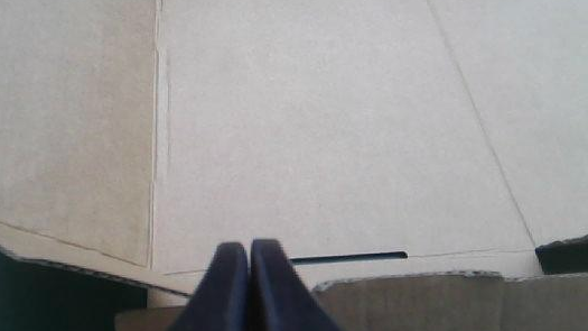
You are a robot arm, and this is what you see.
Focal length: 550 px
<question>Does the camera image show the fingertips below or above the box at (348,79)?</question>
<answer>below</answer>
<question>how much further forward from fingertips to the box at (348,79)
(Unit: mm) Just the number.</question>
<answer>216</answer>
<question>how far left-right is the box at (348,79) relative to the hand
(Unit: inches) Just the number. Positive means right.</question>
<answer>2.5</answer>
